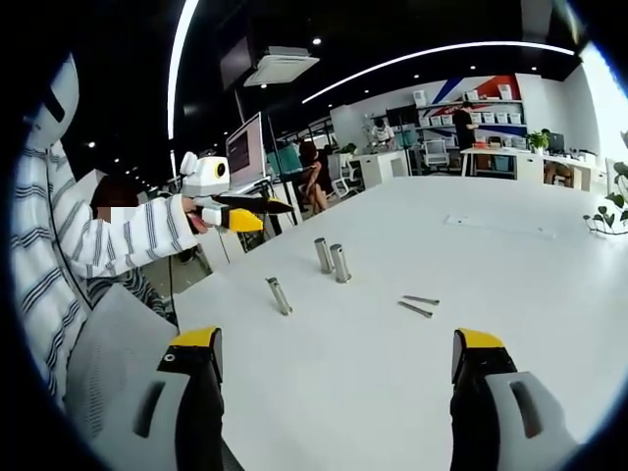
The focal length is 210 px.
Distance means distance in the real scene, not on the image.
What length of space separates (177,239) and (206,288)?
0.635 feet

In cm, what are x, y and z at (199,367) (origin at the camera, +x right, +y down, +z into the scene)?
(-5.5, 5.5, 6.5)

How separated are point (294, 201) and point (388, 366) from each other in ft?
7.38

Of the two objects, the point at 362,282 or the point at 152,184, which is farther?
the point at 152,184

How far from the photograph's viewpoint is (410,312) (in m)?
0.24

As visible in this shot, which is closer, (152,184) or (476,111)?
(476,111)

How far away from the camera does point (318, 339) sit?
24.4 cm

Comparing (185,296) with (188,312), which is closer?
(188,312)

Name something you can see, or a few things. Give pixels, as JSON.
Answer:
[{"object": "striped sleeve", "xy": [128, 241]}]

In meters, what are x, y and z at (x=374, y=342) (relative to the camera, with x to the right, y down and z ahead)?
(0.055, 0.119, 0.218)

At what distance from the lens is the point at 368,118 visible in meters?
4.99

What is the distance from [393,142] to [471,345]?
15.176ft

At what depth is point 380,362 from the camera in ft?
0.62

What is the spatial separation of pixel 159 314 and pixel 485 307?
0.91 meters

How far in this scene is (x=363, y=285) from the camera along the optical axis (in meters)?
0.32

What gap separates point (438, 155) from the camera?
3.75 metres

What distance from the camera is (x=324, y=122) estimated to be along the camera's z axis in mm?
5261

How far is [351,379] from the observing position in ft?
0.59
